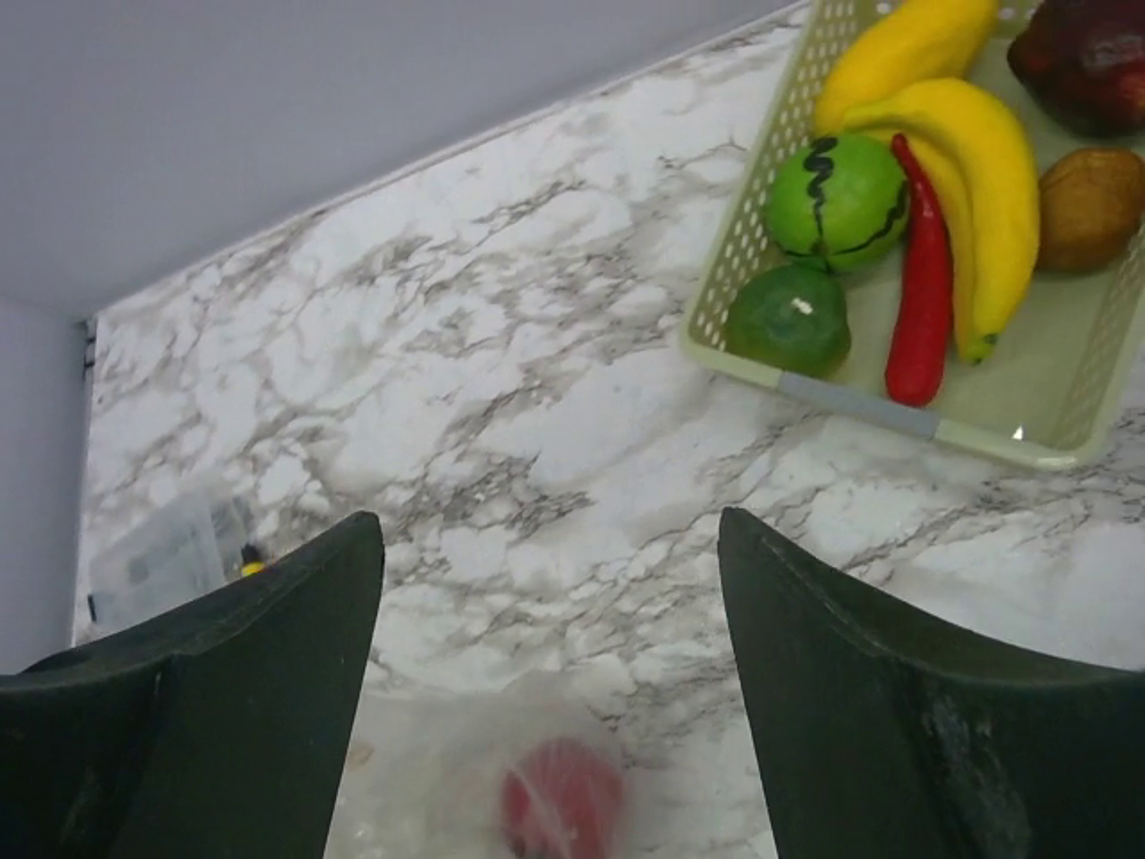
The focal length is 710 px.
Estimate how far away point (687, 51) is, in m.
0.543
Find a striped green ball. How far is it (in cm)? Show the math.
Position in the image: (843, 197)
Endpoints: (766, 202), (907, 202)
Apparent size = 907 - 766 = 141 px
Physical size ≈ 7.8 cm
Depth = focal length × physical size / apparent size = 710 × 7.8 / 141 = 39.3 cm
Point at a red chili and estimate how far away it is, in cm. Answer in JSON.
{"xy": [920, 287], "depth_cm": 40.7}
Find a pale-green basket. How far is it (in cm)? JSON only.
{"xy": [893, 410], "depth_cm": 34.6}
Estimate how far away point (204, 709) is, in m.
0.078
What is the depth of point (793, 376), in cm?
37.1
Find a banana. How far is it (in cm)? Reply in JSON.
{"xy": [990, 165], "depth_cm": 36.6}
